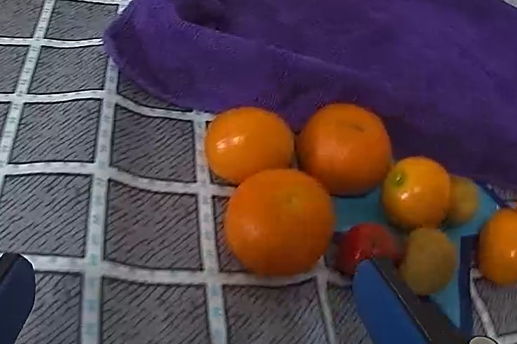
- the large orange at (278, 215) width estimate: 3.9 cm.
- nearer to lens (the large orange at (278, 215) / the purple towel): The large orange.
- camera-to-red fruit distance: 14.8 cm.
